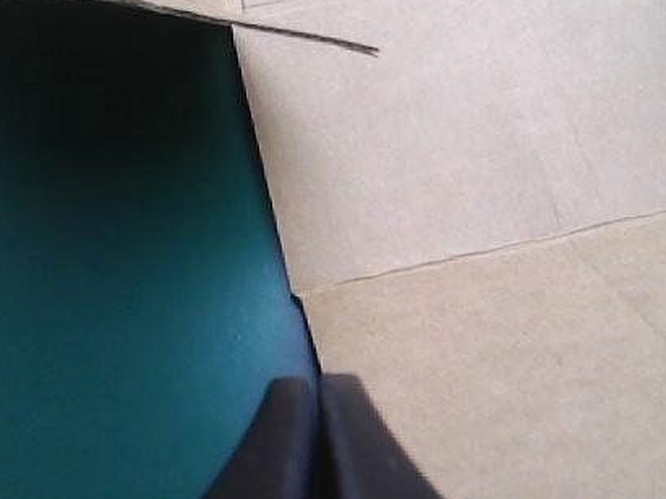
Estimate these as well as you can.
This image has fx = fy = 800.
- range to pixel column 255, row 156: 25 centimeters.
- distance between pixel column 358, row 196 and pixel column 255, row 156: 4 centimeters.
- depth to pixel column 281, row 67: 27 centimeters.
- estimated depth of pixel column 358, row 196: 25 centimeters.
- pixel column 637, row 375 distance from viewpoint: 23 centimeters.
